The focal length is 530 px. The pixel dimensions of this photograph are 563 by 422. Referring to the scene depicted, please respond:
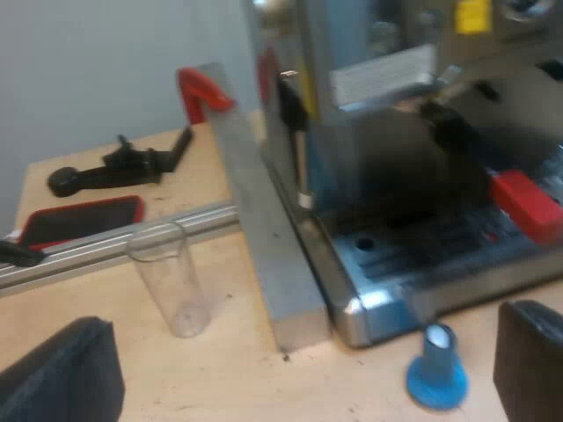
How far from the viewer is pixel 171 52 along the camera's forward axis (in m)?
0.847

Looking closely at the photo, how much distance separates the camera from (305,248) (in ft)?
1.747

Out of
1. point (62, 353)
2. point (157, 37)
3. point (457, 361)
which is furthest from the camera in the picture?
point (157, 37)

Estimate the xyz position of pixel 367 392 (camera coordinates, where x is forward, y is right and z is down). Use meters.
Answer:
(0.451, 0.066, 0.142)

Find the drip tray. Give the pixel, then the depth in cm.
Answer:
(422,255), 48.9 cm

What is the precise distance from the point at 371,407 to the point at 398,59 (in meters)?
0.274

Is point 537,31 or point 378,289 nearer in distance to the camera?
point 537,31

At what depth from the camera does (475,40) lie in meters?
0.352

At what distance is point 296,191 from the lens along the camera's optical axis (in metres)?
0.532

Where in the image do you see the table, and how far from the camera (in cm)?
(220,378), 48.1 cm

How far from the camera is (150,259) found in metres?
0.488

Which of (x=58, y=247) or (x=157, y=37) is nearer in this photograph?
(x=58, y=247)

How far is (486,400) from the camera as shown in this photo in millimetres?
435

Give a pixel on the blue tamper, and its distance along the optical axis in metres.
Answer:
(437, 369), 0.419 metres

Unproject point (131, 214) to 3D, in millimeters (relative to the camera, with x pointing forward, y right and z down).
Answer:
(656, -193, -13)

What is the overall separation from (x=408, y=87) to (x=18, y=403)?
1.068ft

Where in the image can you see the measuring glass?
(171, 281)

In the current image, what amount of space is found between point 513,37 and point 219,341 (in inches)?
14.01

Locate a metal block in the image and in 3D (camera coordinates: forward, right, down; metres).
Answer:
(264, 229), at (0.556, -0.025, 0.005)

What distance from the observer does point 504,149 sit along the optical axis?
1.854 ft

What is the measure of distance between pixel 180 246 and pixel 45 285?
23.6 centimetres

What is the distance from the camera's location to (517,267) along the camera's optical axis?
480 millimetres

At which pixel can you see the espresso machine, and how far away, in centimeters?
(396,79), 35.3 centimeters
